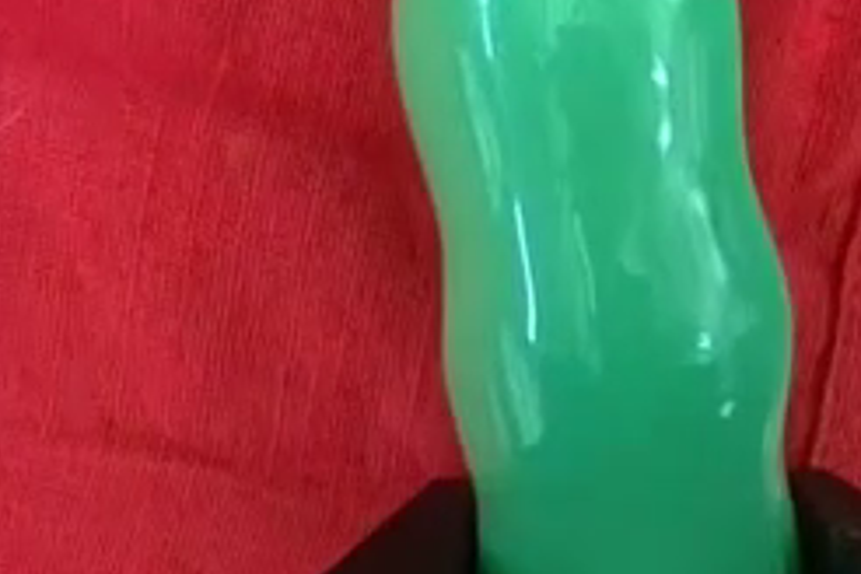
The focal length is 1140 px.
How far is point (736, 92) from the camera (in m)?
0.09
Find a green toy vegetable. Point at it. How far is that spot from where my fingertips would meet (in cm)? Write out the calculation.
Where the fingertips would meet: pixel (599, 530), depth ≈ 11.0 cm
Green toy vegetable: pixel (586, 215), depth ≈ 8.0 cm
Ahead = object depth - fingertip depth = 8.0 - 11.0 = -3.0 cm
Right of the fingertips ≈ -0.4 cm
Down from the fingertips ≈ -2.7 cm
Distance = √(ahead² + right² + down²) = √((-3.0)² + (-0.4)² + (-2.7)²) = 4.1 cm
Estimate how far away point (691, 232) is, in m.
0.08
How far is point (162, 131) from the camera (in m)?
0.10
